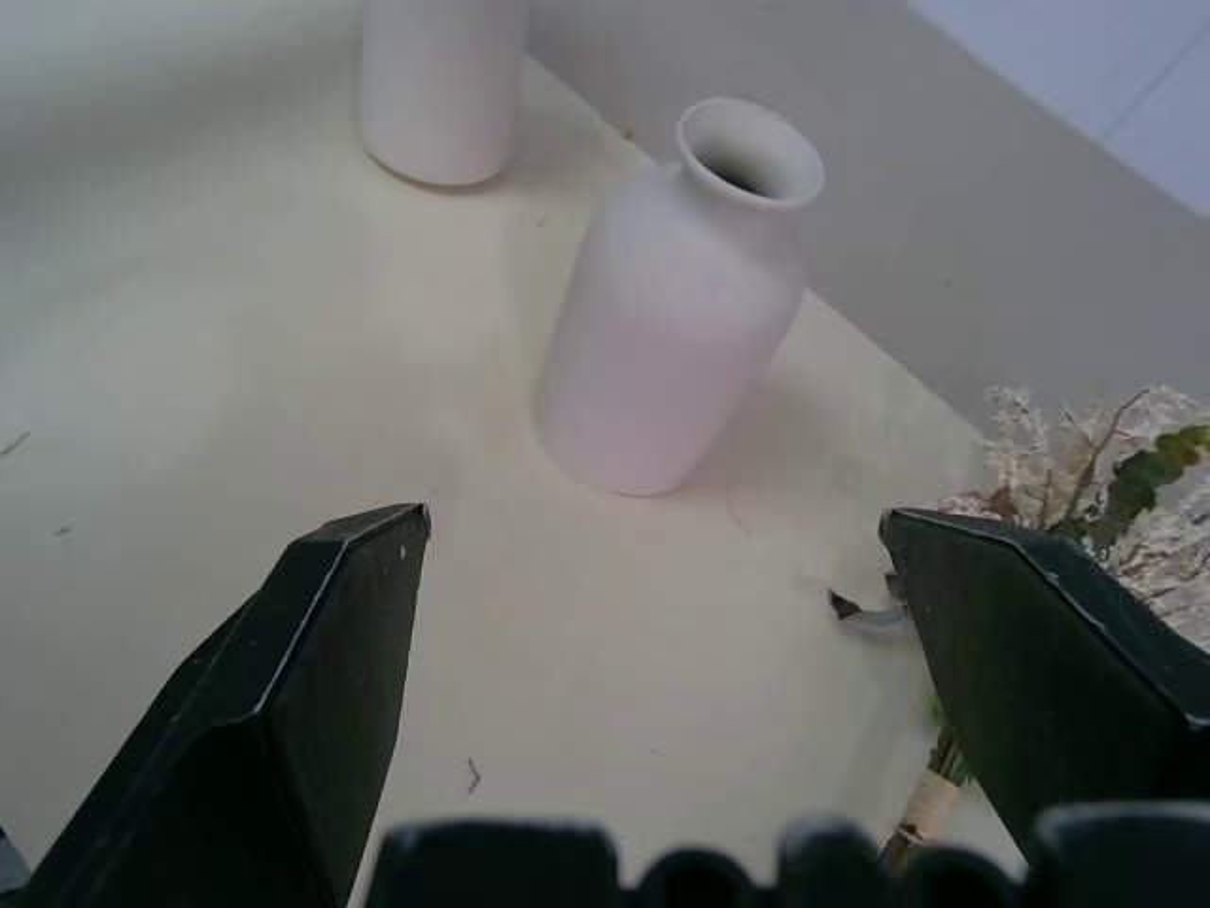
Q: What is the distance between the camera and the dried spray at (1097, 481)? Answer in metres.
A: The camera is 0.298 m from the dried spray at (1097, 481).
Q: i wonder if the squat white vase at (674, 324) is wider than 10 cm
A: Nope.
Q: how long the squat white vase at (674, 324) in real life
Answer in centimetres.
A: Around 15.4 cm, longest side.
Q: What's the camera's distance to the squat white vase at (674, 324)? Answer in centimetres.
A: 23.8 cm, roughly.
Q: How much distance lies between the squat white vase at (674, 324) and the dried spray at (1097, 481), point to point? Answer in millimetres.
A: My estimate is 194 mm.
